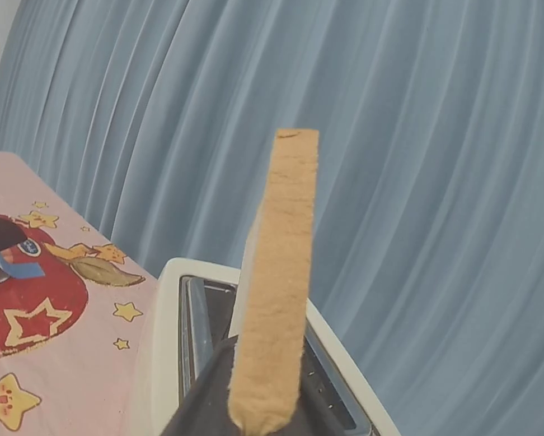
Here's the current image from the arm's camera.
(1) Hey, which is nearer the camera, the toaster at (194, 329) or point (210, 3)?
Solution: toaster at (194, 329)
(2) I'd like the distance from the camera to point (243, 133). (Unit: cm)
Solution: 96.1
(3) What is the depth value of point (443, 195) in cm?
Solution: 76.0
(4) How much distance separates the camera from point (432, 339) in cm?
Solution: 78.1
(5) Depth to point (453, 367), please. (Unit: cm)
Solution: 76.1
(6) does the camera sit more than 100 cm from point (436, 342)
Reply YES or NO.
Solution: NO
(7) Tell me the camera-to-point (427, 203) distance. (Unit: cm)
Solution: 76.3
